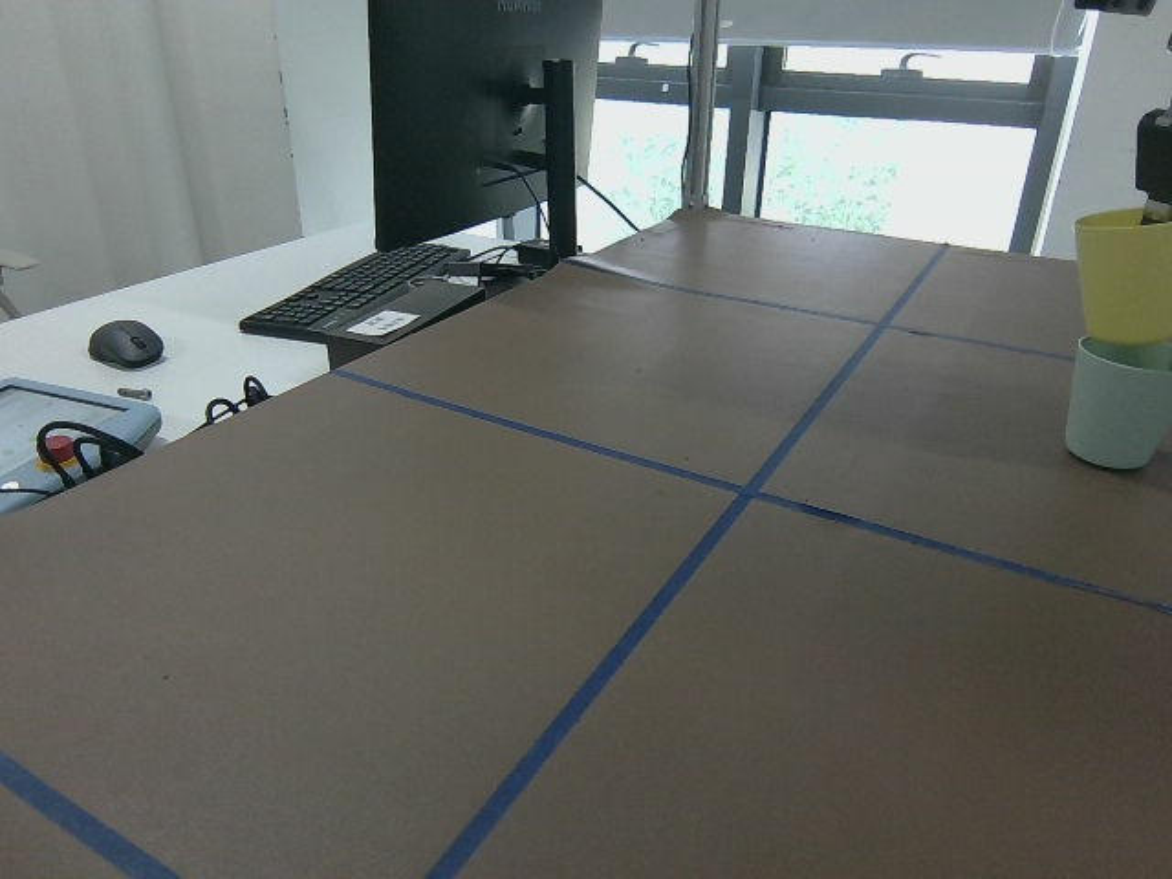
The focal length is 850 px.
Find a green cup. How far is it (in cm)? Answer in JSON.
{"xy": [1121, 389], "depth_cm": 60.0}
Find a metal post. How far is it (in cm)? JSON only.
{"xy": [698, 72], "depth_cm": 123.9}
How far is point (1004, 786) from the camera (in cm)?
37.5
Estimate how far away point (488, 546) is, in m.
0.53
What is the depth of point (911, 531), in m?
0.55
